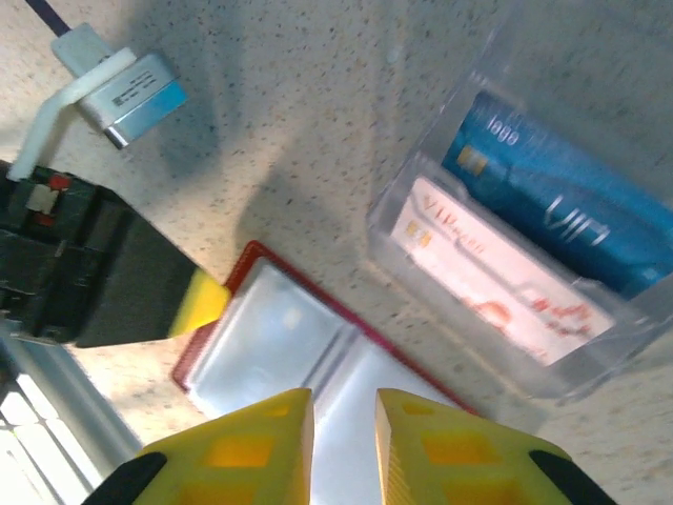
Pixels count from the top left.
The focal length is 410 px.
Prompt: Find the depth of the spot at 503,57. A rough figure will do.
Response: 8in

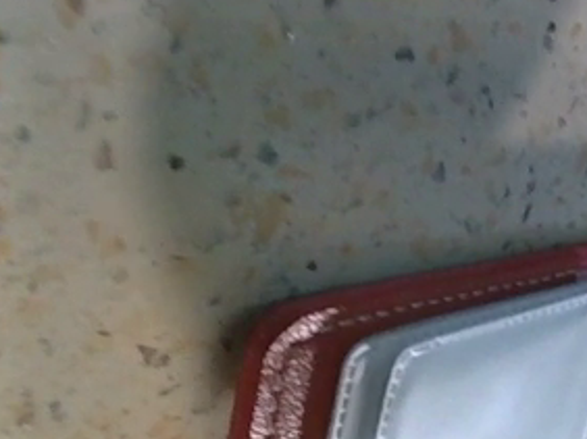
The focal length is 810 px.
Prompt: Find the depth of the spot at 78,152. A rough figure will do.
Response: 3in

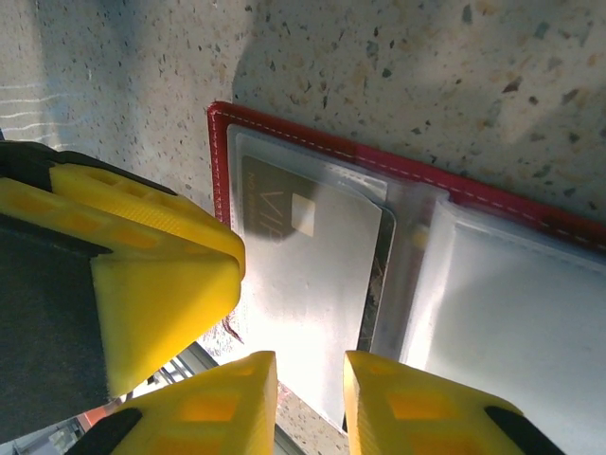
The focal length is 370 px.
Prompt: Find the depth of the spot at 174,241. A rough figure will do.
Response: 4in

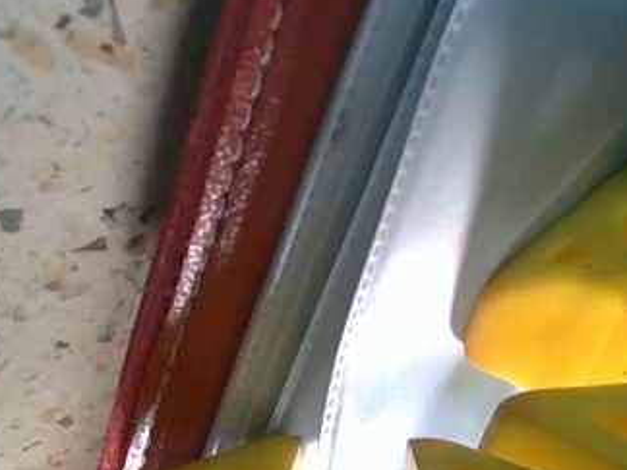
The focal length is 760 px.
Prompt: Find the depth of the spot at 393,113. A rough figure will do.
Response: 3in

